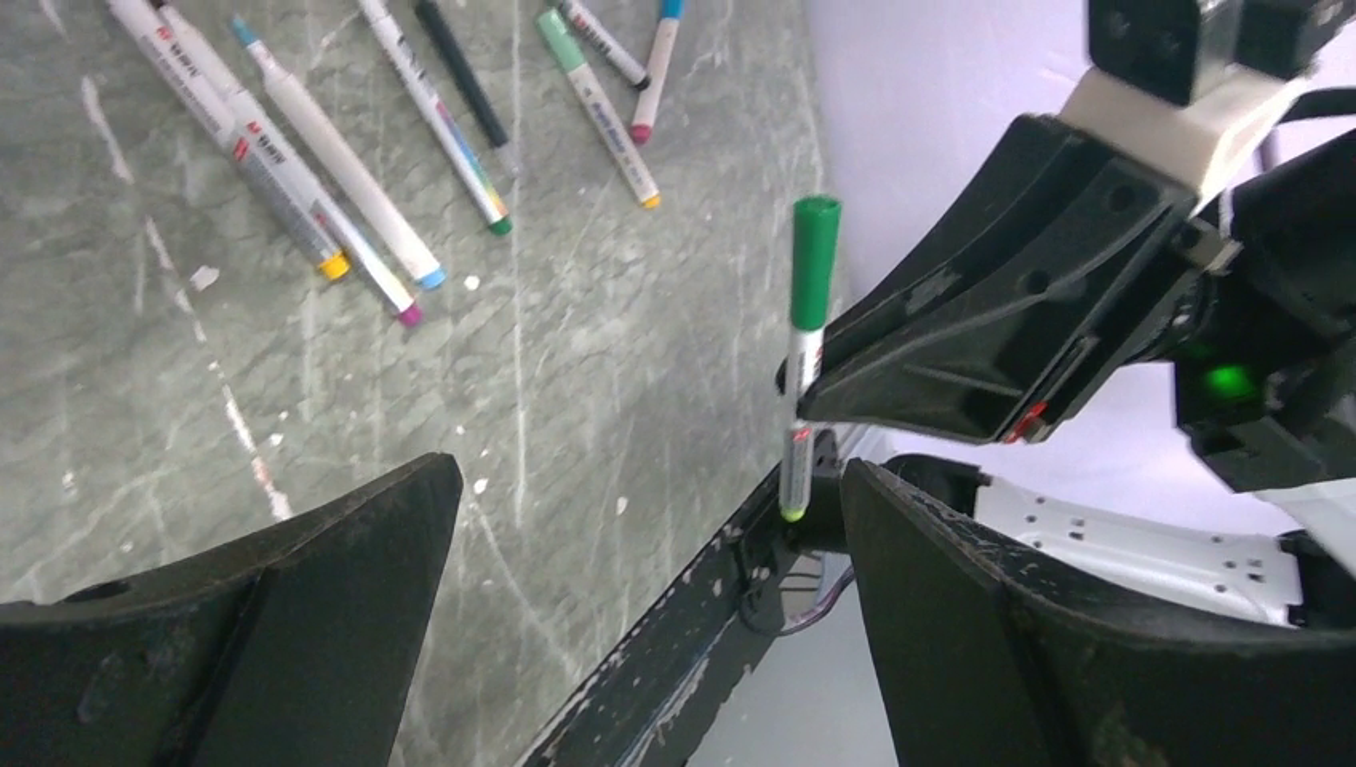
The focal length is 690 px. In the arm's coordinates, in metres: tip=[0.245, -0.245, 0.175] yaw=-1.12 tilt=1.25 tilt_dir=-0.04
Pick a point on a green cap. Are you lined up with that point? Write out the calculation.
Green cap: pixel (816, 208)
Going straight down, the gripper lands at: (271, 459)
Offset right in the picture ≈ 0.040 m
Offset up in the picture ≈ 0.066 m
Picture right, in the arm's axes = (cos(yaw), sin(yaw)) = (cos(-1.12), sin(-1.12)) = (0.436, -0.900)
Picture up, in the arm's axes = (-sin(yaw), cos(yaw)) = (0.900, 0.436)
Move = offset right × picture right + offset up × picture up = 0.040 × (0.436, -0.900) + 0.066 × (0.900, 0.436) = (0.077, -0.007) m
New position = tip + move = (0.245, -0.245) + (0.077, -0.007) = (0.322, -0.252) m
Distance to move = √(0.077² + (-0.007)²) = 0.077 m
Lined up (within 0.02 m)? 0.077 ≥ 0.02, so no
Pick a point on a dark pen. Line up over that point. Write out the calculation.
Dark pen: pixel (491, 128)
Going straight down, the gripper lands at: (271, 459)
Offset right in the picture ≈ 0.083 m
Offset up in the picture ≈ 0.156 m
Picture right, in the arm's axes = (cos(yaw), sin(yaw)) = (cos(-1.12), sin(-1.12)) = (0.436, -0.900)
Picture up, in the arm's axes = (-sin(yaw), cos(yaw)) = (0.900, 0.436)
Move = offset right × picture right + offset up × picture up = 0.083 × (0.436, -0.900) + 0.156 × (0.900, 0.436) = (0.177, -0.007) m
New position = tip + move = (0.245, -0.245) + (0.177, -0.007) = (0.422, -0.252) m
Distance to move = √(0.177² + (-0.007)²) = 0.177 m
Already lined up (within 0.02 m)? 0.177 ≥ 0.02, so no
